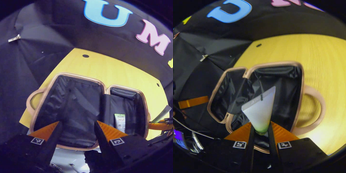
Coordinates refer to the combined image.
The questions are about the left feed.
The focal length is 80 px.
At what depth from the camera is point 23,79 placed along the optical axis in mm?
439

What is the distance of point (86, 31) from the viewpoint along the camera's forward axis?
430 mm

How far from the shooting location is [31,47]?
1.292 ft

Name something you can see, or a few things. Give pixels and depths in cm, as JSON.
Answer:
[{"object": "open suitcase", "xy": [79, 113], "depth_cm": 24.6}, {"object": "white tube", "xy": [120, 122], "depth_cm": 26.7}, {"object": "table", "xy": [117, 71], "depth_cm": 53.5}]

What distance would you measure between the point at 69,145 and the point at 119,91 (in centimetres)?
32.6

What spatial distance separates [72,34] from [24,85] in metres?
0.600

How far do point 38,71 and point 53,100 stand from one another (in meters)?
0.466

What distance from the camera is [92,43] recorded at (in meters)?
0.537

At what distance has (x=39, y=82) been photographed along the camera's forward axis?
1.978 ft

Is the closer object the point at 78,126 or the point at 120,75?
the point at 78,126

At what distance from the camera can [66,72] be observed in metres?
0.322

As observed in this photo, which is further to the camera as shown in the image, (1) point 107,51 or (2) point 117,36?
(1) point 107,51

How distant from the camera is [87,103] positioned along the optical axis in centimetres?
27.3

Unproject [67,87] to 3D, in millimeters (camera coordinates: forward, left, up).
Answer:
(296, 74, -5)

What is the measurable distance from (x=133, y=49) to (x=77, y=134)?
2.288 feet

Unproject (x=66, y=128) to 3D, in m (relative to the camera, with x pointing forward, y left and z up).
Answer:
(0.199, 0.060, -0.147)

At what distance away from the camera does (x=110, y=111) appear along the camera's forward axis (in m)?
0.254

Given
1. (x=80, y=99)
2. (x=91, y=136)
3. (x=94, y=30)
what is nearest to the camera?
(x=91, y=136)
